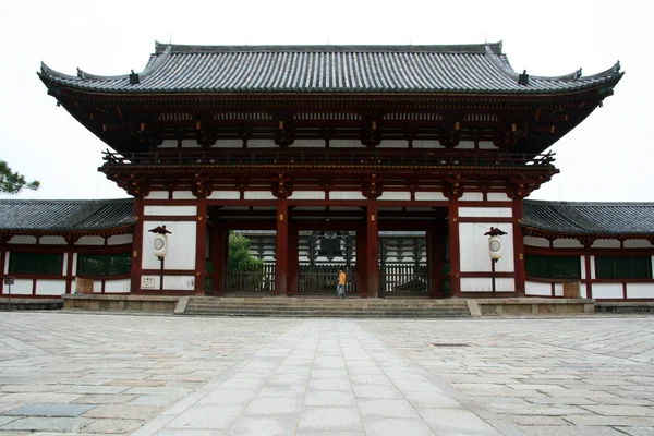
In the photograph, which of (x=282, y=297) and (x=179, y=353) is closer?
(x=179, y=353)

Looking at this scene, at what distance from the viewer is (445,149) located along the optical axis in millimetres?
20000

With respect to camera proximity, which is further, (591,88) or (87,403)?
(591,88)

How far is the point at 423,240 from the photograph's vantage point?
3309cm

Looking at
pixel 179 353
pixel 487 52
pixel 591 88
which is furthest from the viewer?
pixel 487 52

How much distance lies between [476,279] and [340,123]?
27.3ft

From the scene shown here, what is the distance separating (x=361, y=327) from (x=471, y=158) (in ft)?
31.0

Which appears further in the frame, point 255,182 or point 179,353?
point 255,182

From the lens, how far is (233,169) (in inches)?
731

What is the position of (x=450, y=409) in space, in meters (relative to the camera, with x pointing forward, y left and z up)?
(3.79, -0.99, -1.52)

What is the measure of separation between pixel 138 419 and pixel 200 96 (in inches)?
620

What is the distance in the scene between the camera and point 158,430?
3.14 m

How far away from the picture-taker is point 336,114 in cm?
1927

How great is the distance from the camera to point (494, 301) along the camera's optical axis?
1747 cm

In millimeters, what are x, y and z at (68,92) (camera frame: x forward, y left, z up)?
(17906, 9743, 4738)

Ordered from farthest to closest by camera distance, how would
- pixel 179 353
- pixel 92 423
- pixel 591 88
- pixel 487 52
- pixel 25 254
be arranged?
pixel 487 52 > pixel 25 254 > pixel 591 88 > pixel 179 353 > pixel 92 423

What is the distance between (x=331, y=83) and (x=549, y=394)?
17367 millimetres

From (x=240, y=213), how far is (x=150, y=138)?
5.01 meters

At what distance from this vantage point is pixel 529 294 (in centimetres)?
1952

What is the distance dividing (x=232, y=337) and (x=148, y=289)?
410 inches

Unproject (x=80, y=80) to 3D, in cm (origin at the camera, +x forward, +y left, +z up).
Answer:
(1903, 988, 552)

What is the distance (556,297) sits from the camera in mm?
19375

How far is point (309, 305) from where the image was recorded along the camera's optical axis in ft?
56.9
